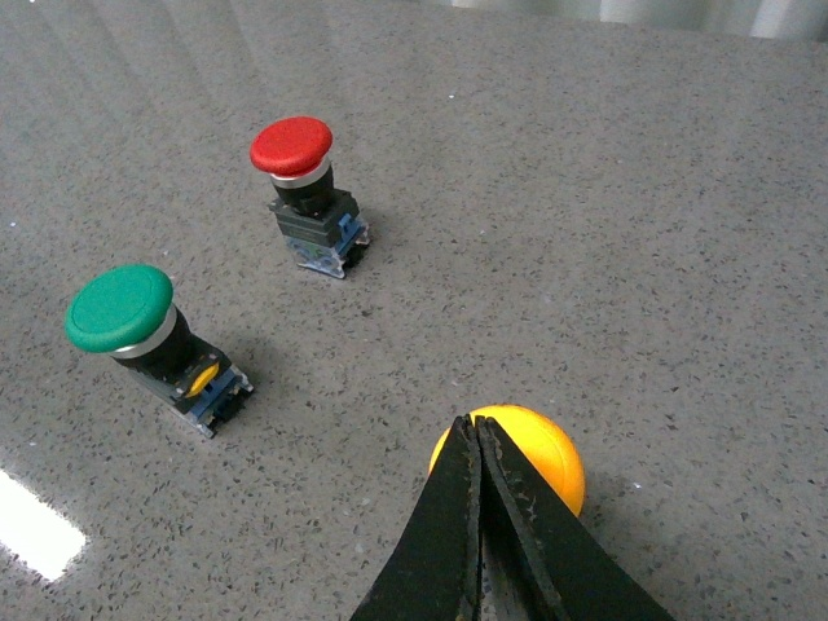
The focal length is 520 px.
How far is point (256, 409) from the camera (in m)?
0.240
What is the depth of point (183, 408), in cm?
21.5
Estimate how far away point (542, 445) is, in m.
0.134
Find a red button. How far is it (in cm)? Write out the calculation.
Location: (291, 148)
Endpoints: (251, 146), (330, 146)
Size in pixels = 330 - 251 = 79 px
Real size ~ 3.7 cm
Depth = focal length * real size / size in pixels = 520 * 3.7 / 79 = 24.4 cm
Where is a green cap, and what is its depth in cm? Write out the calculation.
Location: (122, 307)
Endpoints: (65, 326), (172, 290)
Size in pixels = sqrt((172 - 65)**2 + (326 - 290)**2) = 113 px
Real size ~ 3.9 cm
Depth = focal length * real size / size in pixels = 520 * 3.9 / 113 = 17.9 cm
